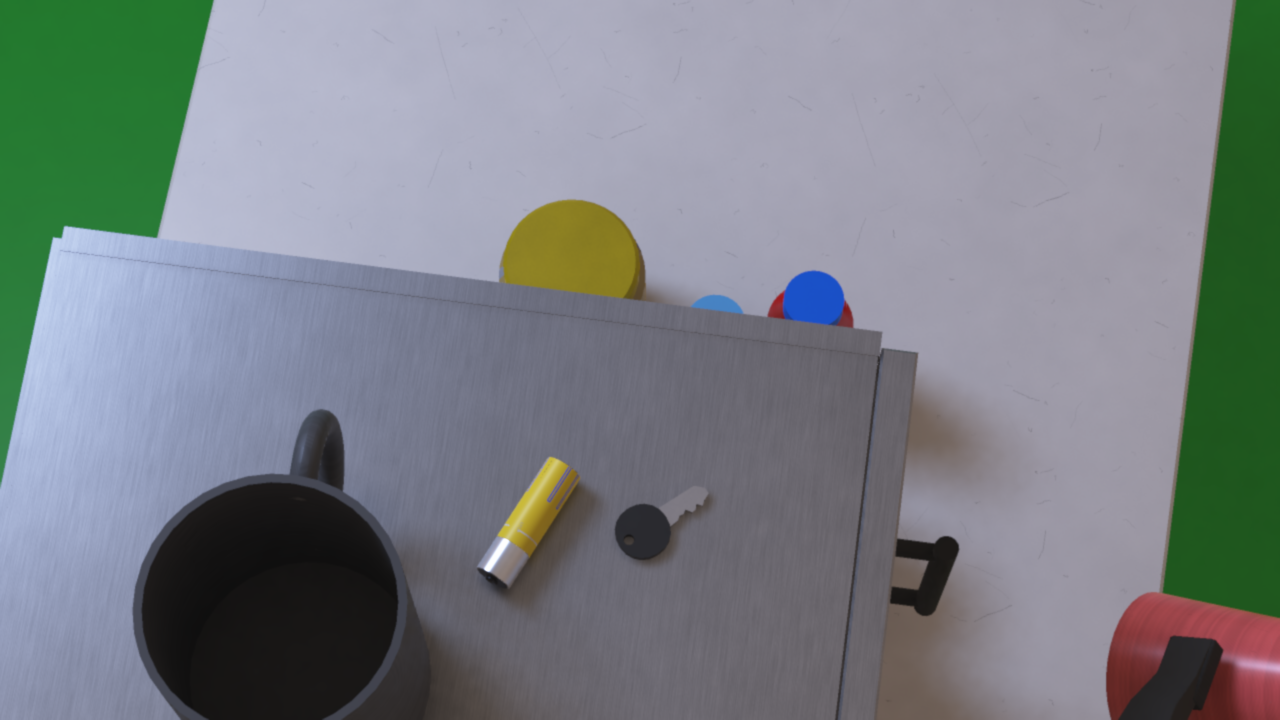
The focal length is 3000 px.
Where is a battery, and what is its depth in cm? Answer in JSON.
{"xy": [528, 523], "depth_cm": 110.2}
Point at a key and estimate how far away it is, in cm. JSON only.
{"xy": [654, 523], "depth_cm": 111.3}
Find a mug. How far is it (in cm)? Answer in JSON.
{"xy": [282, 600], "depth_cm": 110.3}
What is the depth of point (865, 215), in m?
1.631
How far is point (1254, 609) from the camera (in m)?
2.471
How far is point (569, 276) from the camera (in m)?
1.512
